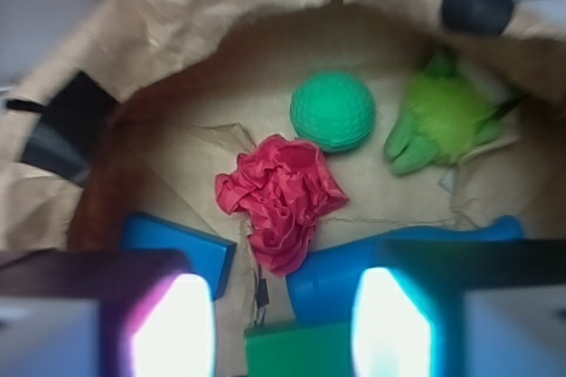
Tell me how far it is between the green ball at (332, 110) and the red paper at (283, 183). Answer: Around 4.2 centimeters, point to point.
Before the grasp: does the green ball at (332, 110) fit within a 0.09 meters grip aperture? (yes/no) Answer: yes
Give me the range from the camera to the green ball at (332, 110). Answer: Roughly 18.2 centimeters.
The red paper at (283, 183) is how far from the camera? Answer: It's about 17.2 centimeters away.
